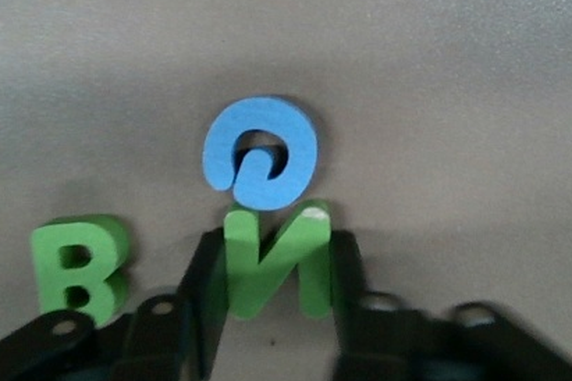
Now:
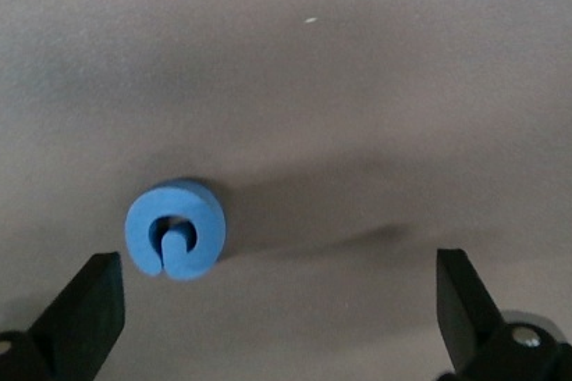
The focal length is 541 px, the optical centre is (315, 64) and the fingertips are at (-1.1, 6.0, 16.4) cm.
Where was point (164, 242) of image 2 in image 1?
[246, 159]
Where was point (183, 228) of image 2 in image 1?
[271, 151]
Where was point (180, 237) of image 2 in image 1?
[266, 159]
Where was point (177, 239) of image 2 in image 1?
[261, 161]
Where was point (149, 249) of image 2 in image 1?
[227, 160]
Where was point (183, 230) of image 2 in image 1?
[271, 153]
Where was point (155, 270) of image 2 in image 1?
[222, 185]
